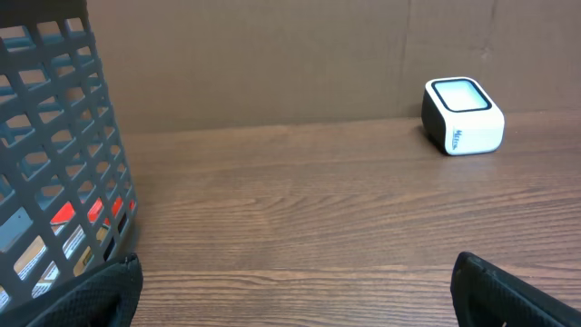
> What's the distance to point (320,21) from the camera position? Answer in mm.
Roughly 541 mm
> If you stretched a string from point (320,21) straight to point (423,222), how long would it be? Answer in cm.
Roughly 39.9 cm
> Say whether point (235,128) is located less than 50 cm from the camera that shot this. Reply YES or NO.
NO
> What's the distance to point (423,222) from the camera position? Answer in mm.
Roughly 342 mm
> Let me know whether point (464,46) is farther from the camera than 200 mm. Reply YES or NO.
YES
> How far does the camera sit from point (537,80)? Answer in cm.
Roughly 55.8 cm
